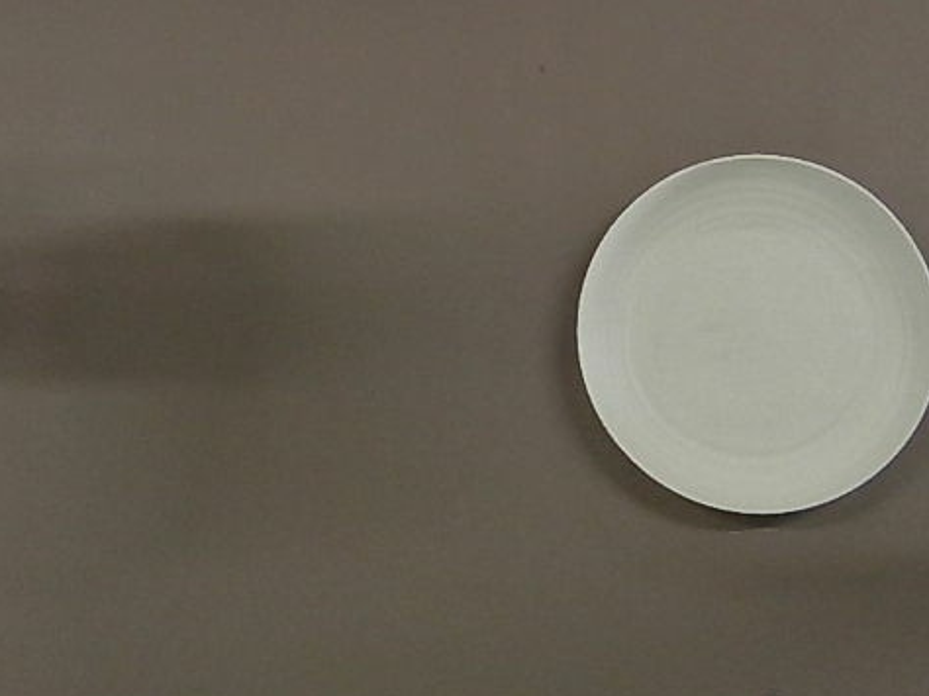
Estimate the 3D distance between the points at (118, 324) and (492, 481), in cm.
26.1
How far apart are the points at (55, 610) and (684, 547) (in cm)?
39.6
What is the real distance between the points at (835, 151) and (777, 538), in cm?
25.3
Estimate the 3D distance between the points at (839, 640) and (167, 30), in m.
0.585
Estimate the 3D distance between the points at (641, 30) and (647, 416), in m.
0.255
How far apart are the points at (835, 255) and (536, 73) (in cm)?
22.8
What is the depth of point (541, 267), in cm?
86.4
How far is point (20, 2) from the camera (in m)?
0.885
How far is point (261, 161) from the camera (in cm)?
87.7
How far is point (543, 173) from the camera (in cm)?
87.5
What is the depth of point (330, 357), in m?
0.858
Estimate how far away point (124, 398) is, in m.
0.853
